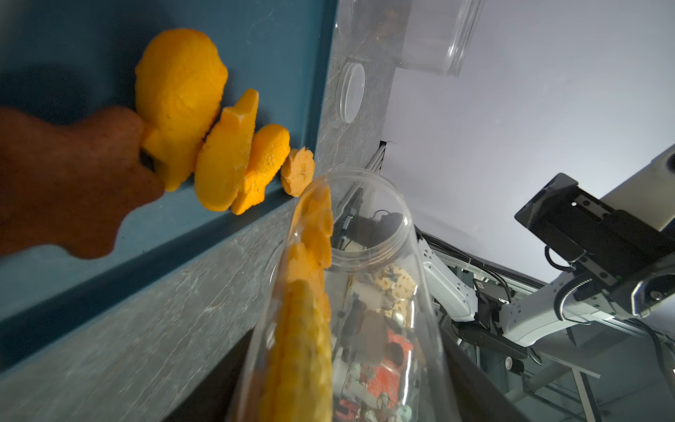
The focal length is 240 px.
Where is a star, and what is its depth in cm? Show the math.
Location: (76, 180)
Endpoints: (82, 121), (82, 257)
Apparent size = 257 - 121 = 136 px
Actual size ≈ 4.1 cm
Distance from the camera = focal length × actual size / apparent size = 240 × 4.1 / 136 = 7.2 cm
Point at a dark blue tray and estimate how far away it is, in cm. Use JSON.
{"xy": [71, 50], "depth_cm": 7.1}
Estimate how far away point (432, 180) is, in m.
0.707
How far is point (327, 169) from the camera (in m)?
0.316
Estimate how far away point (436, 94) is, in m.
0.583
